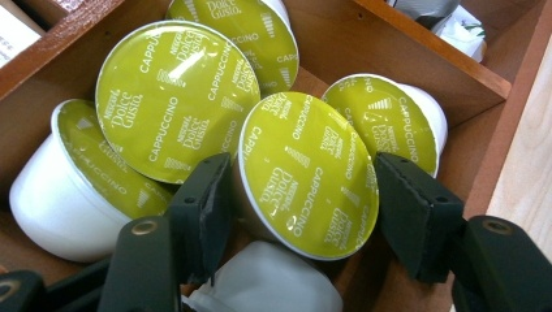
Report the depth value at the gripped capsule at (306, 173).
About 8cm.

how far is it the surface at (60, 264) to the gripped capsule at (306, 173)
About 7cm.

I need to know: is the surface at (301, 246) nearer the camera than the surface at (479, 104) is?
Yes.

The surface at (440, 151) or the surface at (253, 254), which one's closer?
The surface at (253, 254).

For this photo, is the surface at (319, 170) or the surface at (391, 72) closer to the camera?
The surface at (319, 170).

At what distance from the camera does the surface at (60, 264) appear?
About 8cm.

